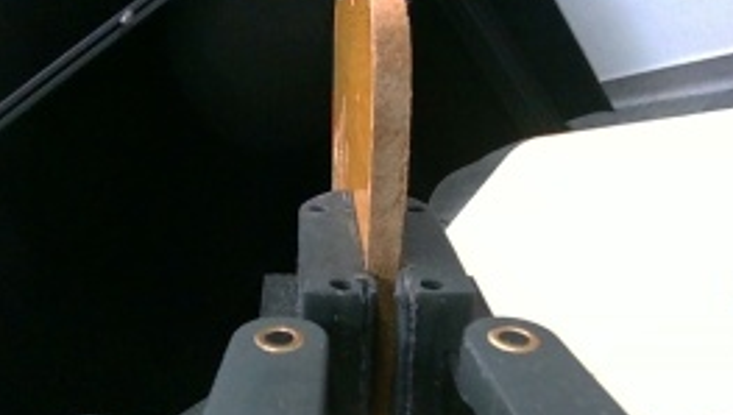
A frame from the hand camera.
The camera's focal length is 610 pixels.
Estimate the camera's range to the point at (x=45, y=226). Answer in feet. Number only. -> 3.6
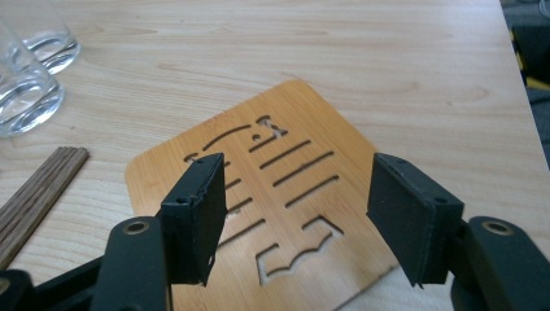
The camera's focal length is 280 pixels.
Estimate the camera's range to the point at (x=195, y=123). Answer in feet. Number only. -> 0.7
